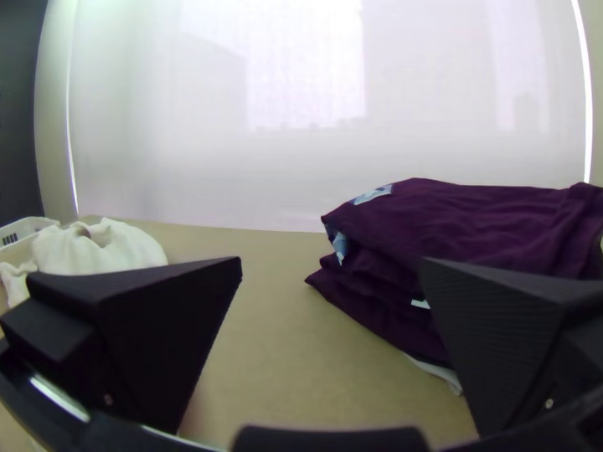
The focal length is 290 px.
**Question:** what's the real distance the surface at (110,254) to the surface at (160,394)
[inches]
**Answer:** Just about 17 inches.

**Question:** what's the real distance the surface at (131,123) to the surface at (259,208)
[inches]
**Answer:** Just about 21 inches.

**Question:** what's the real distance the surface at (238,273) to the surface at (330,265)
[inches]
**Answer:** Just about 10 inches.

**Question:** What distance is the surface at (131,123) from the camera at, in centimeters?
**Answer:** Its depth is about 80 centimeters.

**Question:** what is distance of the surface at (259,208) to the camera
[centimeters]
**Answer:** 76 centimeters or so.

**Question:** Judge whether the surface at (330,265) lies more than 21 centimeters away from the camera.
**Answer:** Yes.

